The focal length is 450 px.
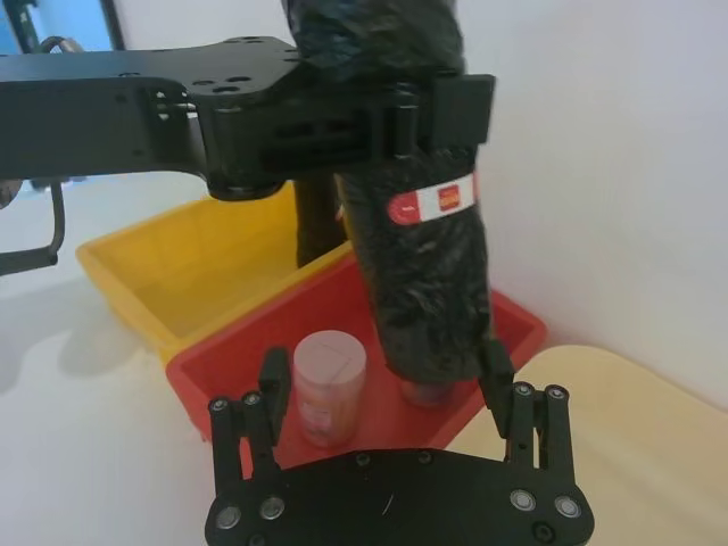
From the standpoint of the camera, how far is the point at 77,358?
387mm

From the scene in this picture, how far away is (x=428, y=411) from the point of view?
0.36 meters

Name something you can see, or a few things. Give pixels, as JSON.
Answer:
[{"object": "red-and-white label band", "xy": [433, 203]}]

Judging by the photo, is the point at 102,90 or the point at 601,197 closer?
the point at 102,90

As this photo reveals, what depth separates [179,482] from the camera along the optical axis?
31.7cm

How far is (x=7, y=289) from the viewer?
1.455 feet

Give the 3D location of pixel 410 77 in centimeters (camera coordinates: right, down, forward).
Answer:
(1.3, -5.9, 13.5)

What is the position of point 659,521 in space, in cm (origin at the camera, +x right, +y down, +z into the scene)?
(20.3, 17.3, 30.7)

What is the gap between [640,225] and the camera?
11.33 inches

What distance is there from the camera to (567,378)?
338mm

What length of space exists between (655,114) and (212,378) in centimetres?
34.0

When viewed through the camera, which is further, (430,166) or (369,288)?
(369,288)

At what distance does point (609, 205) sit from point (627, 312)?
8.0 centimetres

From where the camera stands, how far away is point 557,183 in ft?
1.04

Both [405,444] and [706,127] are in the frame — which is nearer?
[706,127]

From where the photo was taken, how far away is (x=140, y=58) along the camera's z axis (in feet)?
0.46

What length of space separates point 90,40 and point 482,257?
93.5cm

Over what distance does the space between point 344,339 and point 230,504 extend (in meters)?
0.22
